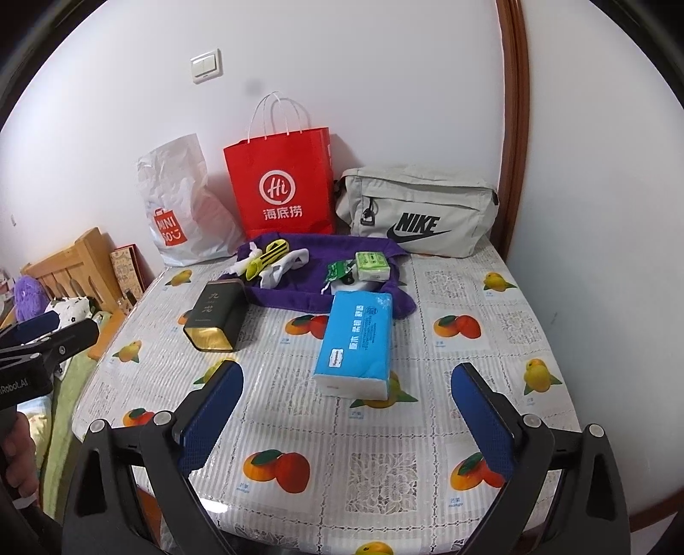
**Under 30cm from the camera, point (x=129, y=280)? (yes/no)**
no

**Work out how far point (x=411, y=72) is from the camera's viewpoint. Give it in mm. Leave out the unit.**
466

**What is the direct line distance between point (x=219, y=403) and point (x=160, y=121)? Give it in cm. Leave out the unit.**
84.3

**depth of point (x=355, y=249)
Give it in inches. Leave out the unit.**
23.1

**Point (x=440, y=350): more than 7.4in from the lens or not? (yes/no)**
yes

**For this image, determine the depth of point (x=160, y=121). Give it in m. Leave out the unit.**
0.502

